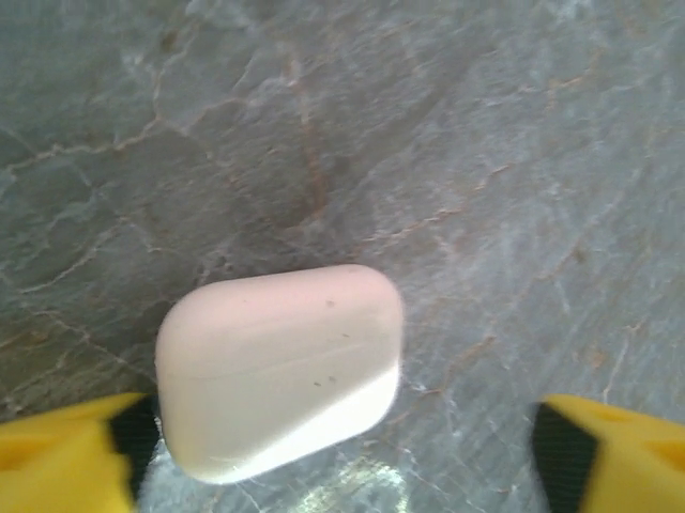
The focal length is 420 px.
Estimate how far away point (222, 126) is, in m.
0.093
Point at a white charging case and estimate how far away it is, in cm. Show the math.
Position in the image: (276, 363)
Opposite edges: (159, 391), (400, 358)
Apparent span = √((400 - 159)² + (391 - 358)²) = 243 px
True span ≈ 5.4 cm
Depth = focal length · true span / apparent span = 420 · 5.4 / 243 = 9.3 cm
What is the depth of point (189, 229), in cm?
9.2
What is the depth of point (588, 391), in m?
0.214
